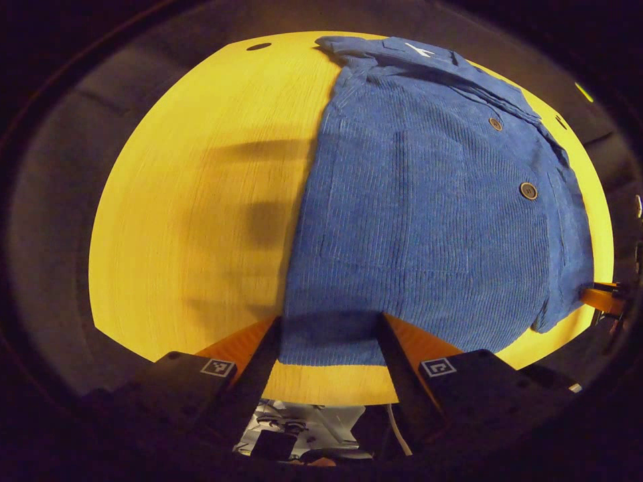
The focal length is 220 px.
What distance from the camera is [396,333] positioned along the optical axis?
0.108 meters

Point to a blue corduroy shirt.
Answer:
[429,207]

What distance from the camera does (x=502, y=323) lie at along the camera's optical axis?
12.2cm

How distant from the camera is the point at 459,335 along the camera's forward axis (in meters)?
0.130

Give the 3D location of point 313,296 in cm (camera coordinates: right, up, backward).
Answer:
(-0.6, -4.4, -14.7)

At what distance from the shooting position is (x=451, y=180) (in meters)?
0.148

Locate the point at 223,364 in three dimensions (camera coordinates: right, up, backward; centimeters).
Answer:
(-4.3, -6.1, -7.1)

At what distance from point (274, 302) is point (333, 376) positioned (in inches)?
3.46

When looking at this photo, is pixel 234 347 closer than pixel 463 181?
Yes

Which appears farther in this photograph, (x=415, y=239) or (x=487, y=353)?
(x=415, y=239)

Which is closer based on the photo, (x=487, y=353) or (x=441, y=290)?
(x=487, y=353)

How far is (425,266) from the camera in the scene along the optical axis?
0.142 m

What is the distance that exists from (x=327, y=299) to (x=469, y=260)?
4.59 inches

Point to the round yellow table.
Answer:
(194,200)

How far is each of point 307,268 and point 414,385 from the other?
110 millimetres

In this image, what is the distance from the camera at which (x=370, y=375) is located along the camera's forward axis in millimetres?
142

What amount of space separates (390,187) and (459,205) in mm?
61

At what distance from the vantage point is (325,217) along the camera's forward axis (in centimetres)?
15.4

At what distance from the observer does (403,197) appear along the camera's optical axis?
0.149 metres
